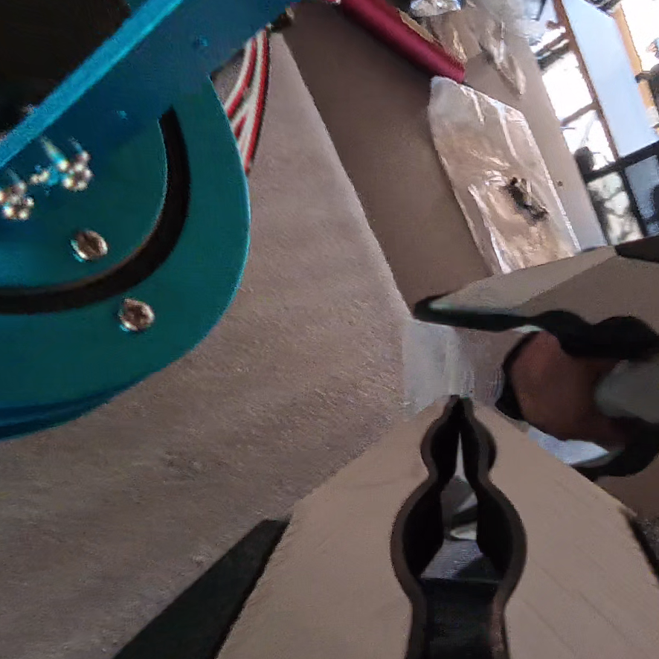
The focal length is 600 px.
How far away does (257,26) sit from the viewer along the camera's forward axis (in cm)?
10.2

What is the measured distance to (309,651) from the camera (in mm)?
69

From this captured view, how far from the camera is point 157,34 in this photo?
0.285ft

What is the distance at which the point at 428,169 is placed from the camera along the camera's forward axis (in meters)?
0.40

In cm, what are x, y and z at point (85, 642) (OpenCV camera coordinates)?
(-6.4, 8.5, 16.6)

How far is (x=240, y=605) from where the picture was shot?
78 mm

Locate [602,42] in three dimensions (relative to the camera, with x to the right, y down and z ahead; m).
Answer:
(1.074, -1.070, 2.400)

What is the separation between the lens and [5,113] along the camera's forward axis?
0.11 metres

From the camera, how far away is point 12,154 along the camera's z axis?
0.10 meters

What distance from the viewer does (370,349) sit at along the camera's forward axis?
288mm

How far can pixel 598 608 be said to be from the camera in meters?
0.07
